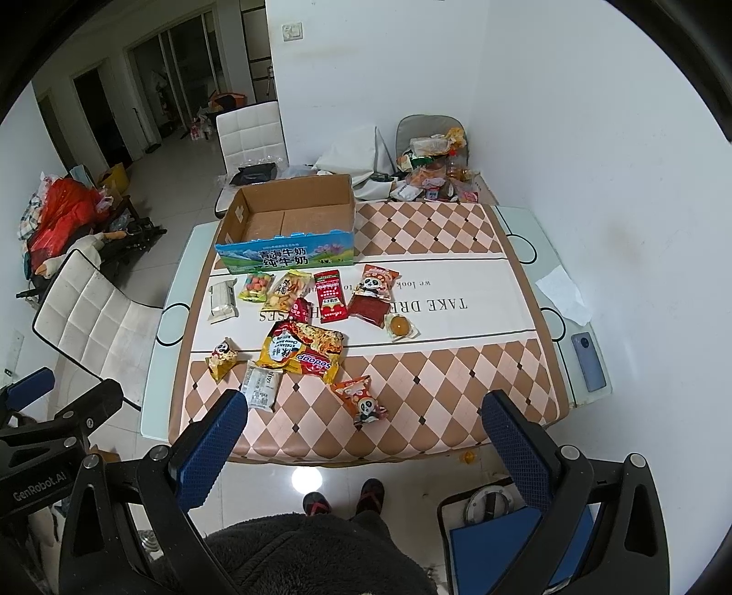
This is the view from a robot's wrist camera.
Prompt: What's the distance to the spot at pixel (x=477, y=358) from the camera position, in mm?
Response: The camera is 588 millimetres from the spot at pixel (x=477, y=358).

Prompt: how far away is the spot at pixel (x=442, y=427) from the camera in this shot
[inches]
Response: That's 20 inches.

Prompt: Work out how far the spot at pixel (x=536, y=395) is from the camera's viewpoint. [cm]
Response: The spot at pixel (x=536, y=395) sits about 54 centimetres away.

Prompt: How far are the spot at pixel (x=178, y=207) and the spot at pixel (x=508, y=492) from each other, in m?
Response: About 3.04 metres.

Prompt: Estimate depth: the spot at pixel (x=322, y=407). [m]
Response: Roughly 0.53 metres.

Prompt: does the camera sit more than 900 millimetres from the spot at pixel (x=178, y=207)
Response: yes

